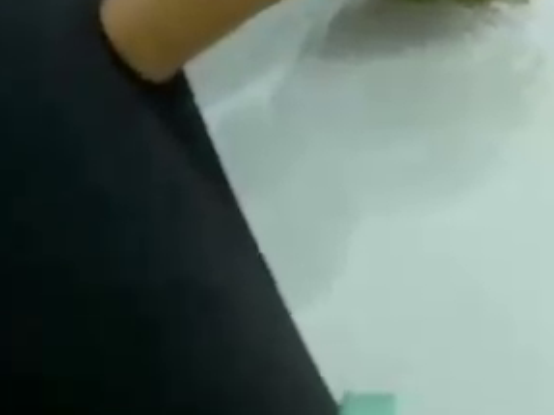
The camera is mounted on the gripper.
Could you estimate how far the spot at 172,139 is from the camera?
a. 18 inches
b. 12 inches

b

Please tell me the depth of the spot at 172,39 as seen from the camera.
a. 3 inches
b. 5 inches
c. 21 inches
d. 10 inches

d

i need the depth for the spot at 261,168
a. 7 inches
b. 21 inches
c. 10 inches
d. 15 inches

d

How far apart, point to point, are the spot at 261,168 and the spot at 120,161?
a. 12 inches
b. 7 inches

b

